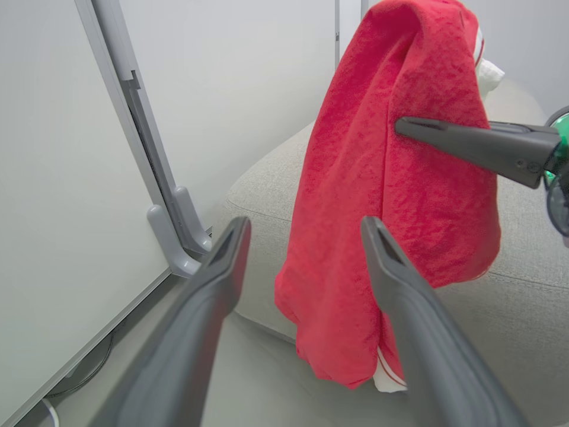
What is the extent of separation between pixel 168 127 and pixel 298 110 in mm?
613

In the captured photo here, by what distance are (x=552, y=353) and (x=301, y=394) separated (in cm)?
40.3

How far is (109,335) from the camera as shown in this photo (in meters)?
0.682

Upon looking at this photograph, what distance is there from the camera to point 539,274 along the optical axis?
0.262m

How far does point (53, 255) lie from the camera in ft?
1.645

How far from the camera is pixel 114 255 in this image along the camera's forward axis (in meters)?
0.598

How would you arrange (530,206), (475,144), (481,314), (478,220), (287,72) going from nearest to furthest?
(475,144) < (478,220) < (481,314) < (530,206) < (287,72)

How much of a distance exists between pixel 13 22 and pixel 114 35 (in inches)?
5.90

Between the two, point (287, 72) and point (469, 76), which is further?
point (287, 72)

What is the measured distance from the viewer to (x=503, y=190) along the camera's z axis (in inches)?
13.28

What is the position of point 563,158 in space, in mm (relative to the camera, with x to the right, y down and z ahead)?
(129, -26, 118)

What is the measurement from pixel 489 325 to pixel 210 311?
0.319 m

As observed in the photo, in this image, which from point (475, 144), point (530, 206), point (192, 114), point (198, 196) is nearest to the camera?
point (475, 144)

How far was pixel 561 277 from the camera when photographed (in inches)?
10.04

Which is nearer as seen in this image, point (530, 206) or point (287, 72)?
point (530, 206)

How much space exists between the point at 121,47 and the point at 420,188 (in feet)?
1.933

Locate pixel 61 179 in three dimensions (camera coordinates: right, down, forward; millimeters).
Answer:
(-355, -55, 490)

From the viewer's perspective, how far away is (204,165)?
2.532 feet

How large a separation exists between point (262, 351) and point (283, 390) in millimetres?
91

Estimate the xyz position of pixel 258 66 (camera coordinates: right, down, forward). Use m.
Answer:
(-0.077, -0.441, 0.868)

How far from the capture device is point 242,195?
0.461 metres

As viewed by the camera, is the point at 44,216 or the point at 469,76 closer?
the point at 469,76

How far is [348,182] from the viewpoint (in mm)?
202
